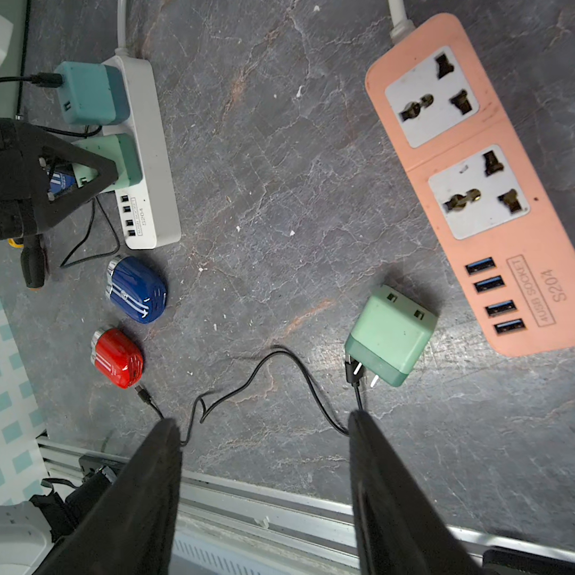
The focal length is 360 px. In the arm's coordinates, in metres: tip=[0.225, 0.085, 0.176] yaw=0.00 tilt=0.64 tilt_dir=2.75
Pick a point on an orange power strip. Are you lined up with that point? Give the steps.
Orange power strip: pixel (490, 212)
Where the gripper would land, going straight down: (413, 277)
Gap right in the picture ≈ 0.038 m
Gap up in the picture ≈ 0.046 m
Picture right, in the arm's axes = (cos(yaw), sin(yaw)) = (cos(0.00), sin(0.00)) = (1.000, 0.000)
Picture up, in the arm's axes = (-sin(yaw), cos(yaw)) = (0.000, 1.000)
Move = gap right × picture right + gap up × picture up = 0.038 × (1.000, 0.000) + 0.046 × (0.000, 1.000) = (0.038, 0.046) m
New position = tip + move = (0.225, 0.085) + (0.038, 0.046) = (0.263, 0.131) m
Length of the move = √(0.038² + 0.046²) = 0.060 m
Lined up (within 0.02 m)? 0.060 ≥ 0.02, so no
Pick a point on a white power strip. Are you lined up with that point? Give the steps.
White power strip: pixel (146, 203)
Where the gripper would land, going straight down: (413, 277)
Gap right in the picture ≈ -0.228 m
Gap up in the picture ≈ 0.031 m
Picture right, in the arm's axes = (cos(yaw), sin(yaw)) = (cos(0.00), sin(0.00)) = (1.000, 0.000)
Picture up, in the arm's axes = (-sin(yaw), cos(yaw)) = (0.000, 1.000)
Move = gap right × picture right + gap up × picture up = -0.228 × (1.000, 0.000) + 0.031 × (0.000, 1.000) = (-0.228, 0.031) m
New position = tip + move = (0.225, 0.085) + (-0.228, 0.031) = (-0.003, 0.116) m
Length of the move = √((-0.228)² + 0.031²) = 0.230 m
Lined up (within 0.02 m)? 0.230 ≥ 0.02, so no
